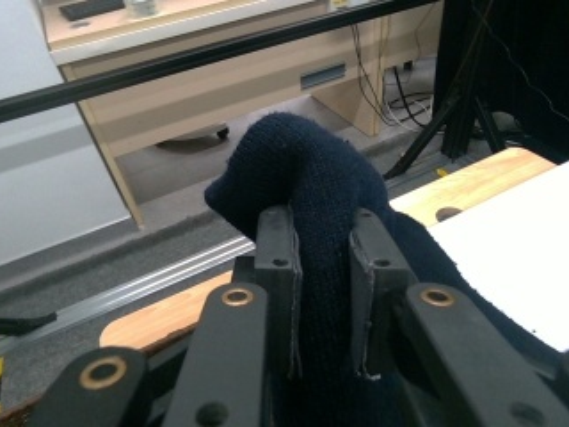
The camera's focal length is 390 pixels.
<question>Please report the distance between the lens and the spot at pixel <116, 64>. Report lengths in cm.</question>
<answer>118.4 centimeters</answer>
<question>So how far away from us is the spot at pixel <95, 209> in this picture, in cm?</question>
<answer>143.5 centimeters</answer>
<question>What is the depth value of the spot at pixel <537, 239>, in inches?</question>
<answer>21.5 inches</answer>
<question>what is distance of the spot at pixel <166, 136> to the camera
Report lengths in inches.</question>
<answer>56.7 inches</answer>
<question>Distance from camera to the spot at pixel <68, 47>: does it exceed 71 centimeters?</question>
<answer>yes</answer>
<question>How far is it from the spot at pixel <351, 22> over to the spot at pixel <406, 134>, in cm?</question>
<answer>83.9 centimeters</answer>
